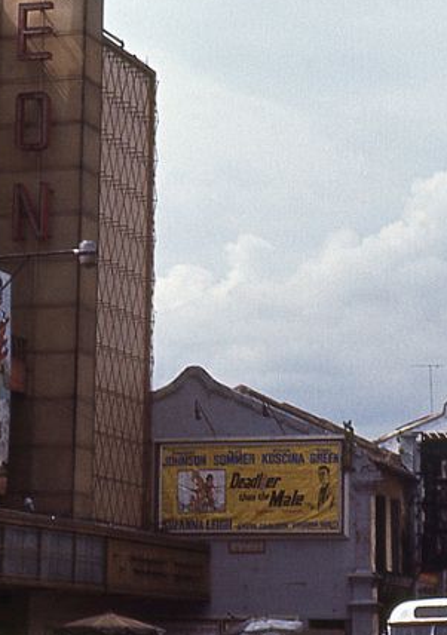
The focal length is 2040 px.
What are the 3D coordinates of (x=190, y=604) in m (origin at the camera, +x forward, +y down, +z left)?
(71.29, 10.00, 1.13)

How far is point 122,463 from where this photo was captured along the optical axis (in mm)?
73757

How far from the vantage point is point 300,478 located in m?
69.3

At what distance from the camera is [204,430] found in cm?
7785

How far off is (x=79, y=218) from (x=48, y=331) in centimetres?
397

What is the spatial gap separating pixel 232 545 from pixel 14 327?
10.6 metres

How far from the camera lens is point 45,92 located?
68708mm

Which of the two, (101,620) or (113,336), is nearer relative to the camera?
(101,620)

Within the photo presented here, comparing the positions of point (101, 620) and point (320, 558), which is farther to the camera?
point (320, 558)

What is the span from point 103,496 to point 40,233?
397 inches

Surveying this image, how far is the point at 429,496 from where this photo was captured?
77.8 m

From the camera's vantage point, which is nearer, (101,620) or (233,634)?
(101,620)

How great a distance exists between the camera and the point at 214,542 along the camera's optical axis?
70.8 metres

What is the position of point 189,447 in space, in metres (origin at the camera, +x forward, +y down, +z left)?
(72.18, 4.58, 1.20)

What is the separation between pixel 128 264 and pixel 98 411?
24.5 ft

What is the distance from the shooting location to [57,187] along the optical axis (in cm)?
6860

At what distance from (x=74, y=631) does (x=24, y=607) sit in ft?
16.7

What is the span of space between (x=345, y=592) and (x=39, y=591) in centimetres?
1263

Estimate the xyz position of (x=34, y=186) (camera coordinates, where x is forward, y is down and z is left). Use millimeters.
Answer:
(68622, -4404, 6316)

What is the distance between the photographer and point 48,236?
6806 centimetres

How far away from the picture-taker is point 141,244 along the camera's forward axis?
79.0 metres
